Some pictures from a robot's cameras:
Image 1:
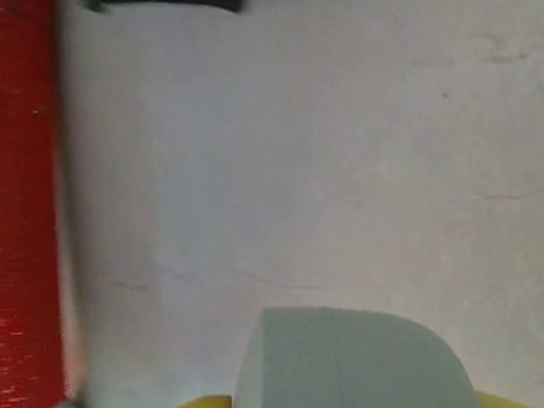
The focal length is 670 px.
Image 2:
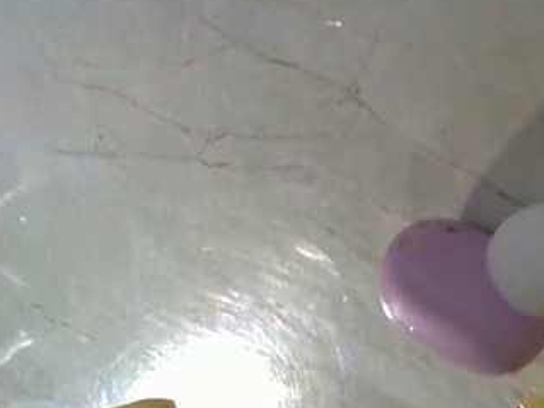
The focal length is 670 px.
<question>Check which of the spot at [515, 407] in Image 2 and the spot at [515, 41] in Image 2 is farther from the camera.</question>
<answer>the spot at [515, 407] in Image 2</answer>
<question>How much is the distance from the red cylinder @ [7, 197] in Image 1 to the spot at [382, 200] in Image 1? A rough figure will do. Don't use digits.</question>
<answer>eighteen centimetres</answer>
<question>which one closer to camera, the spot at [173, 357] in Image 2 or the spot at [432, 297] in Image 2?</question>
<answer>the spot at [432, 297] in Image 2</answer>
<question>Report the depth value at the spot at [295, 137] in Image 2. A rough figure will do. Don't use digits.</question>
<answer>ten centimetres</answer>
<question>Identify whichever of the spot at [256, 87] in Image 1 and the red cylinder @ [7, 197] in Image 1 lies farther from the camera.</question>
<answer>the red cylinder @ [7, 197] in Image 1</answer>
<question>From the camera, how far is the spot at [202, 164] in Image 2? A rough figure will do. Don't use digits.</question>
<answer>twelve centimetres</answer>
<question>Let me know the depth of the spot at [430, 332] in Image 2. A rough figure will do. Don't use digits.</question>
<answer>eight centimetres</answer>
